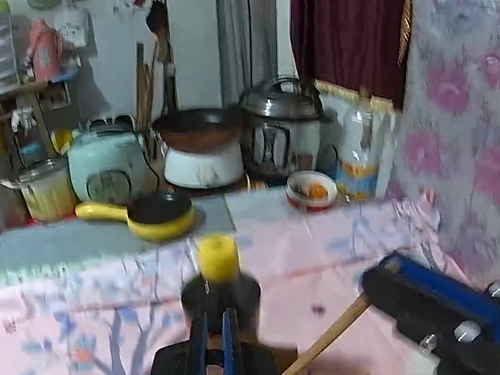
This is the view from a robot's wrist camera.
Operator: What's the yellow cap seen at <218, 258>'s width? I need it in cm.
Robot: About 3.4 centimetres.
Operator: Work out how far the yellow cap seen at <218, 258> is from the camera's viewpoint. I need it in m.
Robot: I'd say 0.283 metres.
